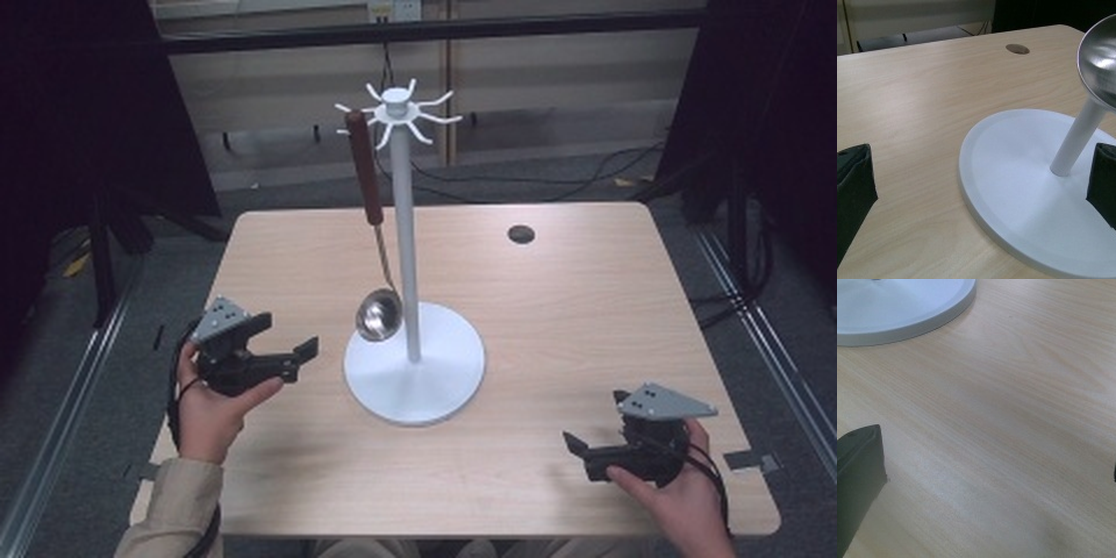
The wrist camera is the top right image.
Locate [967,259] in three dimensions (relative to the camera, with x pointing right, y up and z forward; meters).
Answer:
(-0.007, -0.096, 0.200)

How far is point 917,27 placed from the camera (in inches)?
59.67

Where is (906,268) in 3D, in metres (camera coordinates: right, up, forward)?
(-0.053, -0.097, 0.187)

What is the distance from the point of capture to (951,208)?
0.230m

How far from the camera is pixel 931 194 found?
23.6cm

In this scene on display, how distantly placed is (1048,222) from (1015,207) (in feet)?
0.099

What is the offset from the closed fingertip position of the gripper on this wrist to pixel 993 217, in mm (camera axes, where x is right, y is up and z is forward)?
(13, -60, 104)

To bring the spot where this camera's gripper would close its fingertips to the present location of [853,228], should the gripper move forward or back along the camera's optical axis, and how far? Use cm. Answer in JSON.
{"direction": "back", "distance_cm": 3.7}

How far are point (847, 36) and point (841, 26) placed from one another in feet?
0.176

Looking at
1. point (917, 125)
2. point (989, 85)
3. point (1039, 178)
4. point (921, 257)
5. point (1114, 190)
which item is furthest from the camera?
point (989, 85)

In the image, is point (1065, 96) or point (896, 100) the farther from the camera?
point (1065, 96)

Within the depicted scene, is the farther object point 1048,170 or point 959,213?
point 1048,170

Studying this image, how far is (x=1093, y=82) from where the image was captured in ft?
0.476

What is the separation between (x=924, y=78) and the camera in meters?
0.384

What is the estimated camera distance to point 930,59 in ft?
1.417

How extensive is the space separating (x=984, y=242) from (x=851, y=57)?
36.0cm

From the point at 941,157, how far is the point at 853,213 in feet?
0.639

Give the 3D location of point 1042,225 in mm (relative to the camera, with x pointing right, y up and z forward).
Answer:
(56, -74, 223)

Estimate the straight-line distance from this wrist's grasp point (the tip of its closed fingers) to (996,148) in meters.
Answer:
0.167

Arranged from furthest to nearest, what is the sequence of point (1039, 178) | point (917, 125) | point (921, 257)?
point (917, 125) > point (1039, 178) > point (921, 257)

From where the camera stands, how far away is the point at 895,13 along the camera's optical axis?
137.6 centimetres

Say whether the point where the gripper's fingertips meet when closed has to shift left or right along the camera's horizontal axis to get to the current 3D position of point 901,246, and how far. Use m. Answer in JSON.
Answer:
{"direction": "left", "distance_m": 0.061}

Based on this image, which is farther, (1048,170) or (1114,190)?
(1048,170)

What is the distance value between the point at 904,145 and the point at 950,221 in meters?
0.102

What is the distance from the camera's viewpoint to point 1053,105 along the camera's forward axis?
38.7cm

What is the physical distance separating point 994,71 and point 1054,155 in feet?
0.679

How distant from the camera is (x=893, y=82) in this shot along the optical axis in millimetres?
364
